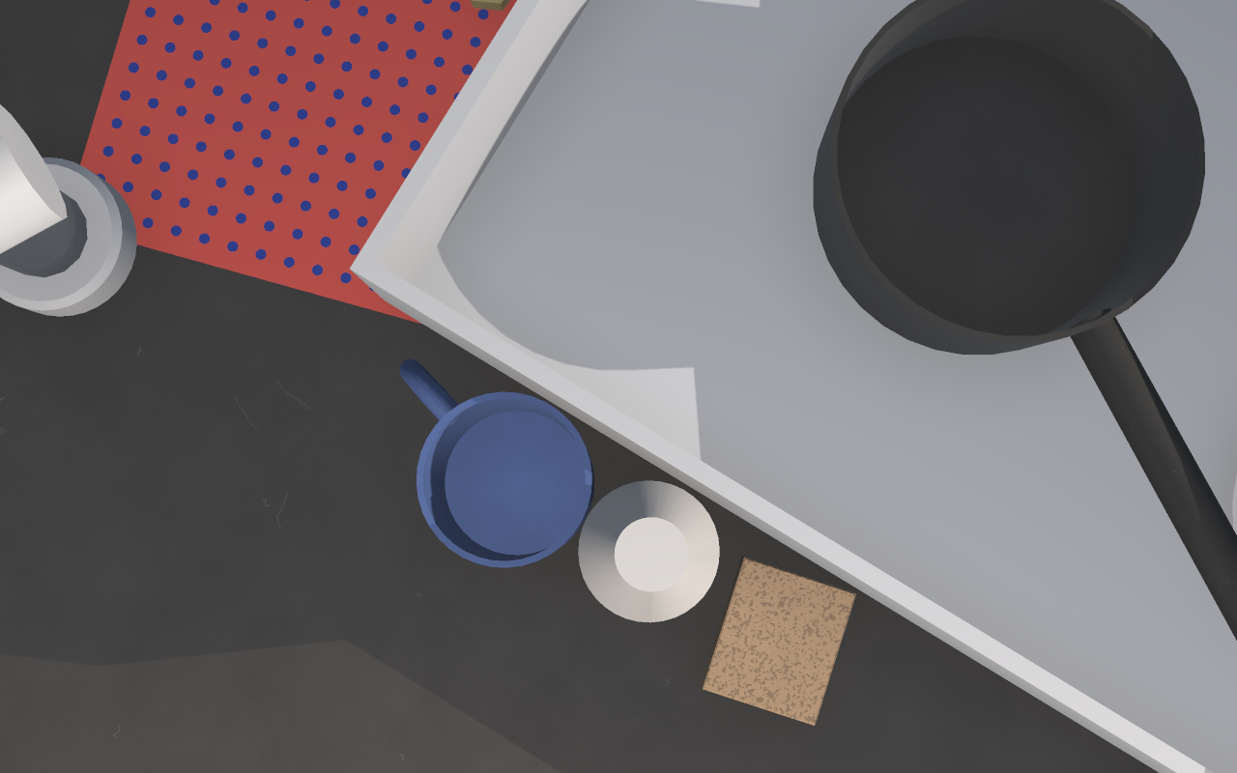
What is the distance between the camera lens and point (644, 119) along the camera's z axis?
2.965 feet

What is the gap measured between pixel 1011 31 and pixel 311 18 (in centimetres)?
35.3

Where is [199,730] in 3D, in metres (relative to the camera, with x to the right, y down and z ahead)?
(-0.208, 0.171, 0.887)

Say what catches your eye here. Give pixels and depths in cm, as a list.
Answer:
- pot (1026,205): 89.7 cm
- bottle (648,551): 71.9 cm

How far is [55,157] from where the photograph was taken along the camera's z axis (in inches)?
35.69

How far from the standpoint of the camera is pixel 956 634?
770 millimetres

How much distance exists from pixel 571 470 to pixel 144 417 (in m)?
0.217

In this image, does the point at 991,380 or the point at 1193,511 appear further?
the point at 991,380

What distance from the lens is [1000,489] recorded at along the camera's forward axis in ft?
2.924

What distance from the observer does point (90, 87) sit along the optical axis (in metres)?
0.909

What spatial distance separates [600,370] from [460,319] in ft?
0.434

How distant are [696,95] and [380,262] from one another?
0.679 feet

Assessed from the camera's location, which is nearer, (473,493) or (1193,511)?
(1193,511)

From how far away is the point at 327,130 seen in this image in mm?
906

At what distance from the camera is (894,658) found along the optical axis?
890mm

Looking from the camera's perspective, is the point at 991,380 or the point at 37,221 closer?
the point at 37,221

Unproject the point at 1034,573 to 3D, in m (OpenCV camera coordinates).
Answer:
(0.207, 0.093, 0.888)

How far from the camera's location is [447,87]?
90.8cm
